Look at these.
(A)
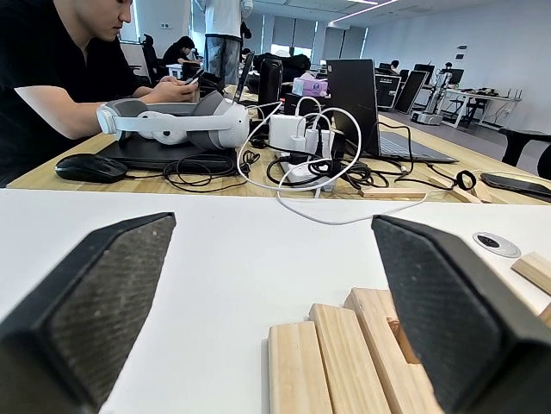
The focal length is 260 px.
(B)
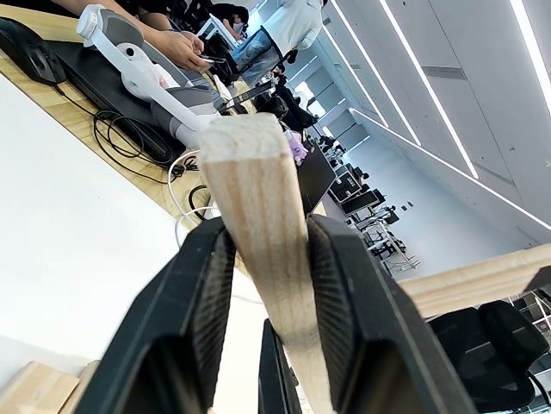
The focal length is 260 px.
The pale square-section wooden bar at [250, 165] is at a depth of 7 centimeters.
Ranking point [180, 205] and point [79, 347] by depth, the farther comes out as point [180, 205].
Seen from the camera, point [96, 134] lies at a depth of 40 centimeters.
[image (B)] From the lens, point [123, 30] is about 49 centimeters away.
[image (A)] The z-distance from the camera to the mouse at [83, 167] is 41 centimeters.
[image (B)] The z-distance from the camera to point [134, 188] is 39 centimeters.
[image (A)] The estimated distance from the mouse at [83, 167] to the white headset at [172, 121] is 16 centimeters.
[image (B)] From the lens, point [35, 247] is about 24 centimeters away.
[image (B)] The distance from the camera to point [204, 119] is 49 centimeters.
